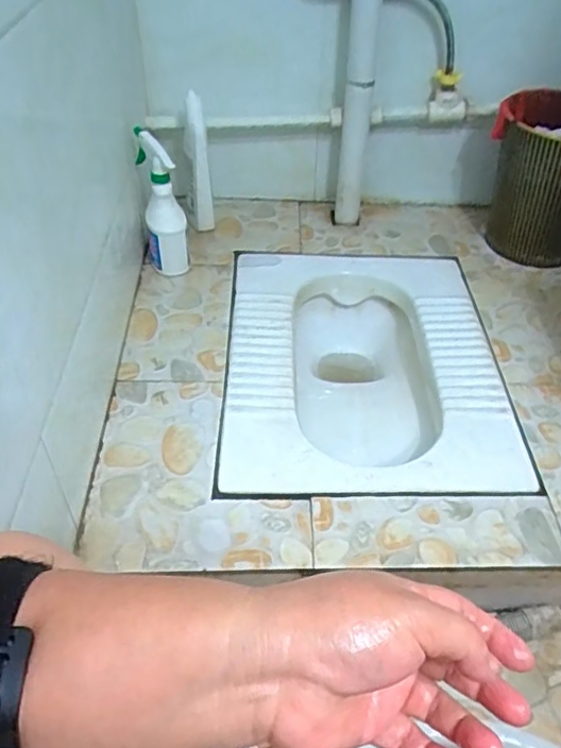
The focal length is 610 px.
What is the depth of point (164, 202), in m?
0.983
